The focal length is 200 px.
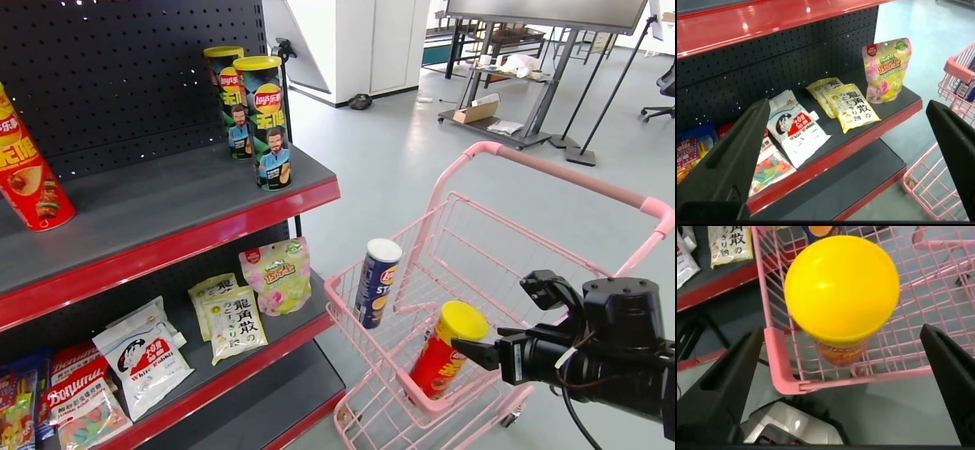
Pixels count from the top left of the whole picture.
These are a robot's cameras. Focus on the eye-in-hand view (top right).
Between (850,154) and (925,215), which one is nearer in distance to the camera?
(850,154)

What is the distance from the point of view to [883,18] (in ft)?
8.56

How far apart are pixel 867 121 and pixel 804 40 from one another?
1.101 feet

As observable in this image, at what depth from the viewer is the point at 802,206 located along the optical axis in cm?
83.3

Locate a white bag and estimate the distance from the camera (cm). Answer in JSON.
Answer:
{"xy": [796, 127], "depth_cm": 59.9}

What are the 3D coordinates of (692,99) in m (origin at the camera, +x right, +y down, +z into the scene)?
(-0.376, -0.035, 0.588)

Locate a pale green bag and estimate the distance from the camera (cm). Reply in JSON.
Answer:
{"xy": [885, 61], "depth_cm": 64.0}

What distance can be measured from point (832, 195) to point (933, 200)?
473 mm

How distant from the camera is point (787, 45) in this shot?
657 millimetres

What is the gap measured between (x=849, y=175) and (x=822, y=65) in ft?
1.62

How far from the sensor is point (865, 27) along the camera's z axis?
782mm

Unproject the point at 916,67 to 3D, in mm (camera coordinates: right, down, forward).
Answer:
(839, -412, 1878)

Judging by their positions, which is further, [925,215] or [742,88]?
[925,215]

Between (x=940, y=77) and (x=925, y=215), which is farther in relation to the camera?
(x=940, y=77)

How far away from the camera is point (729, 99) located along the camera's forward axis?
0.65 meters

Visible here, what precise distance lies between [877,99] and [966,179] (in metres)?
0.62

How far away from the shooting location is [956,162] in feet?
0.34

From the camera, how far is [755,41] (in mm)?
597

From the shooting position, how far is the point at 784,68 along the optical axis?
0.69m
